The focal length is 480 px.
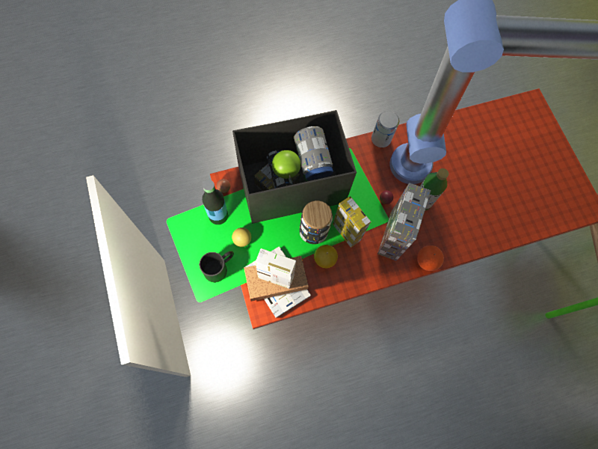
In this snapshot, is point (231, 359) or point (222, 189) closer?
point (222, 189)

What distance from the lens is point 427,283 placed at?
222.4 cm

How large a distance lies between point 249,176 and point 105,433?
1253 mm

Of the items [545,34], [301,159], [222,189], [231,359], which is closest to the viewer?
[545,34]

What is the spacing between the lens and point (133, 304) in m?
1.392

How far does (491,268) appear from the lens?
7.423 feet

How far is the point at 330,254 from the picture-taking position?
4.571 feet

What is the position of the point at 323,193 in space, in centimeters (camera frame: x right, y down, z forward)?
(7.0, -8.9, 139.2)

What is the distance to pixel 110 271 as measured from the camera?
1264 mm

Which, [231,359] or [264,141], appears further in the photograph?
[231,359]

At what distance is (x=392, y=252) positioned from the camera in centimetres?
140.9

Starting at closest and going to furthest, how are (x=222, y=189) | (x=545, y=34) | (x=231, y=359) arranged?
(x=545, y=34)
(x=222, y=189)
(x=231, y=359)

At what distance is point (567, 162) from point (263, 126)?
102.1 centimetres

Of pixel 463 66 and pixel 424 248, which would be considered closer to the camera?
pixel 463 66

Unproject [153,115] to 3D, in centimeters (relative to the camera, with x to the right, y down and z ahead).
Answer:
(-73.5, -55.0, 245.1)

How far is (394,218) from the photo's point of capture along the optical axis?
4.455ft

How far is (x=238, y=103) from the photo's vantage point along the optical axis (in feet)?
8.187

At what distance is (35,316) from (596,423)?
244.6 centimetres

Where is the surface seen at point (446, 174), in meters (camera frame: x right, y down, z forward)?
(0.407, -0.137, 1.337)

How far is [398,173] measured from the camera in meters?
1.524

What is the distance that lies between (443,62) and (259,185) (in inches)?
25.52

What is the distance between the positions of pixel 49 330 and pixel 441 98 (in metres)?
1.850

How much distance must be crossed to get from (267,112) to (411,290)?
3.731 ft
